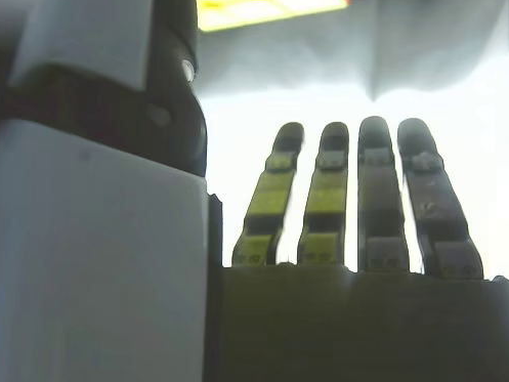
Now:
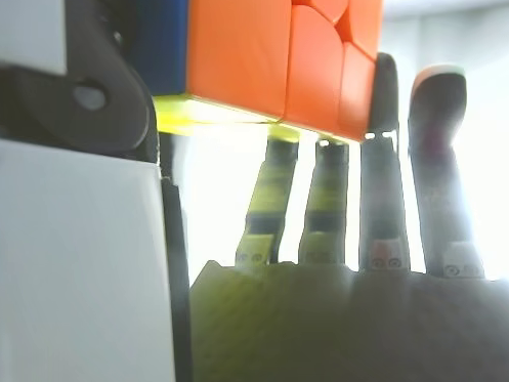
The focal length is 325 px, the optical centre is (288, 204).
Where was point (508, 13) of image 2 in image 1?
out of view
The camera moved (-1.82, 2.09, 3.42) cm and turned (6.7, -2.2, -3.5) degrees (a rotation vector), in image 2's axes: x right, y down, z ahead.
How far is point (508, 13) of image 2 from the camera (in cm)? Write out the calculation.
In image 1: out of view, so can't triangulate
Depth by eye ≈ 33.5 cm
